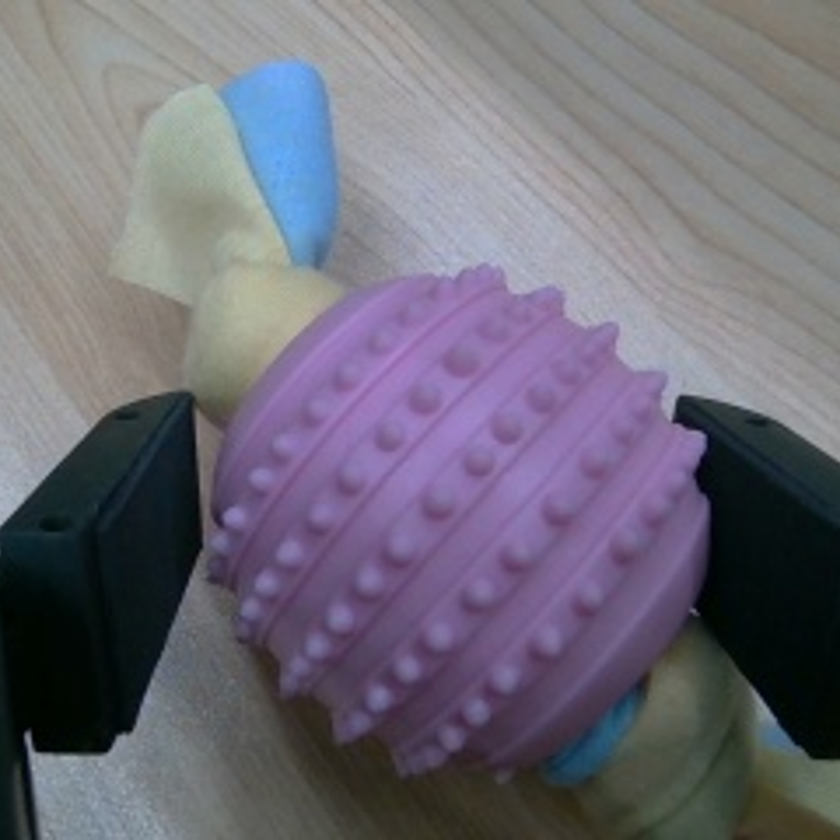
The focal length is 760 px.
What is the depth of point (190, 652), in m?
0.116
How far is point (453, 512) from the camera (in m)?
0.065
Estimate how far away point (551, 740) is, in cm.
7.0
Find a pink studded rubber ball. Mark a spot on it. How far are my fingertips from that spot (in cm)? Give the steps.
Where the fingertips would meet: at (426, 463), depth ≈ 11.2 cm
Pink studded rubber ball: at (456, 551), depth ≈ 6.5 cm
Forward = object depth - fingertip depth = 6.5 - 11.2 = -4.7 cm
Right of the fingertips ≈ -0.1 cm
Down from the fingertips ≈ 0.5 cm
Total distance = √(forward² + right² + down²) = √((-4.7)² + (-0.1)² + 0.5²) = 4.7 cm
